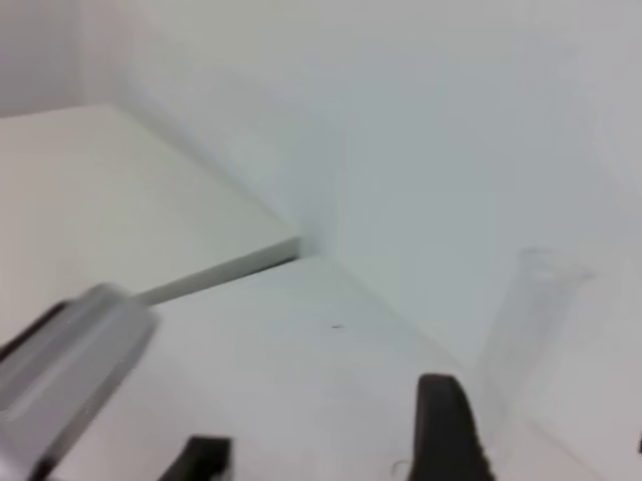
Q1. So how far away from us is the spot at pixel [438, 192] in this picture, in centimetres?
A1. 58 cm.

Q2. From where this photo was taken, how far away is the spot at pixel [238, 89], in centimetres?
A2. 79 cm.

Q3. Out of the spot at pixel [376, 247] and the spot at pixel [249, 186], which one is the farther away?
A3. The spot at pixel [249, 186].

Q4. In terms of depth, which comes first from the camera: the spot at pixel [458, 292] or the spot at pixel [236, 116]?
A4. The spot at pixel [458, 292].

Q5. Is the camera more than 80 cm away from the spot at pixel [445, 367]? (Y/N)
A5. N.

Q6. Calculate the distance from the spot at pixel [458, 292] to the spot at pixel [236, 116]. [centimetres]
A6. 39 cm.

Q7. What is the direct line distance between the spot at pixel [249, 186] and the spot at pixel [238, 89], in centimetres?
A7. 13 cm.

